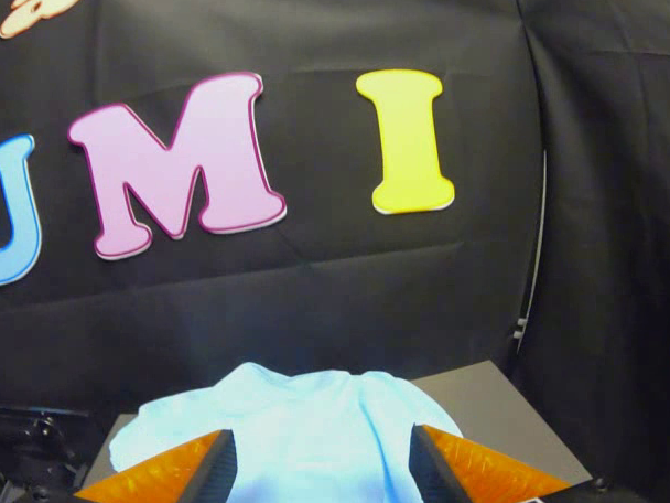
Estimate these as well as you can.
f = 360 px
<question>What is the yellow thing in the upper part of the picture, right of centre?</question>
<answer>A letter I</answer>
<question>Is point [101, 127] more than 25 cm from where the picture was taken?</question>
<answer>yep</answer>
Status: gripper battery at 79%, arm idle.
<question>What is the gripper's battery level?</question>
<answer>The gripper's battery level is 79%.</answer>
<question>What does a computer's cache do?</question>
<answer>A cache keeps recently or often used data close at hand so it can be fetched faster.</answer>
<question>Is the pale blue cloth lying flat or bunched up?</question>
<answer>The pale blue cloth is bunched up.</answer>
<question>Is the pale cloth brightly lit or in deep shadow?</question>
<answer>The pale cloth is brightly lit, so much of it looks nearly white.</answer>
